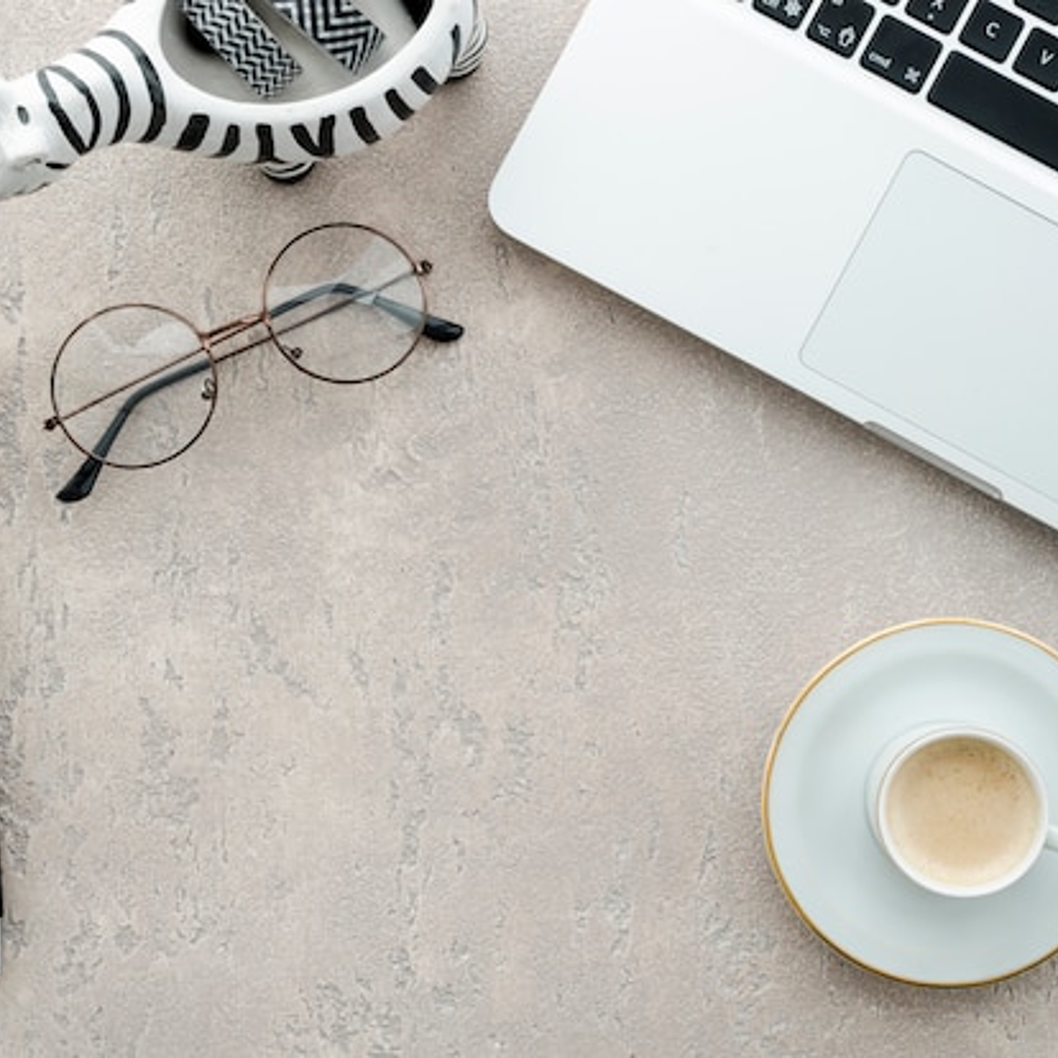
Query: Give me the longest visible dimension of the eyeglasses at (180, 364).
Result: 13.4 cm
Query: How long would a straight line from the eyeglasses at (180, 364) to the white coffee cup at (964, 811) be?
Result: 29.2 cm
